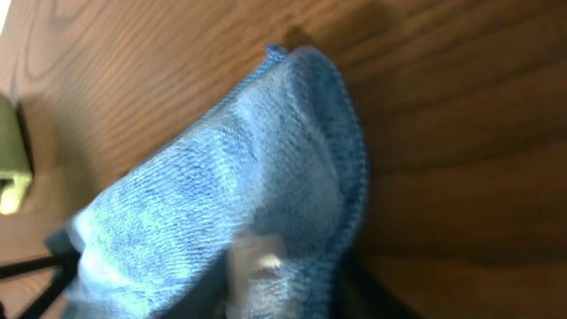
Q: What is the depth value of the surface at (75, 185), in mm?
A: 248 millimeters or so.
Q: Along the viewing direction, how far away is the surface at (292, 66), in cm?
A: Around 9.0 centimeters.
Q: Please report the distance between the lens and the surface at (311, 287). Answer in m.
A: Depth: 0.077 meters.
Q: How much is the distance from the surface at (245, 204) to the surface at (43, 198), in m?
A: Just about 0.324 meters.
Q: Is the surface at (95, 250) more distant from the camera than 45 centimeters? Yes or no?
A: No
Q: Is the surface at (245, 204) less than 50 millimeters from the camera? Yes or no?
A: No
